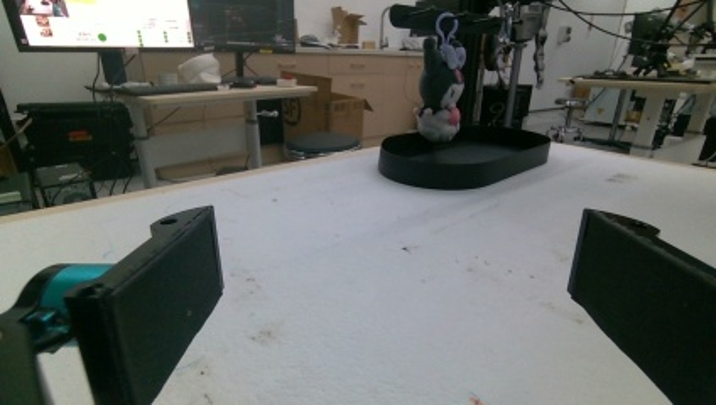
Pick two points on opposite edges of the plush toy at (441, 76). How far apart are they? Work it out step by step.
Physical size: about 14.3 cm
Endpoints: (435, 141), (446, 37)
Size in pixels = sqrt((446 - 435)^2 + (141 - 37)^2) = 105 px
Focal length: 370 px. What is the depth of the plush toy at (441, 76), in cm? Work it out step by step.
Distance = focal length * physical size / size in pixels = 370 * 14.3 / 105 = 50.4 cm
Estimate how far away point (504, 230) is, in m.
0.318
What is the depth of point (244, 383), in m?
0.163
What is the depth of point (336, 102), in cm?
231.9
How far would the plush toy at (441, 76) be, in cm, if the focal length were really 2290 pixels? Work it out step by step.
Distance = focal length * physical size / size in pixels = 2290 * 14.3 / 105 = 311.9 cm
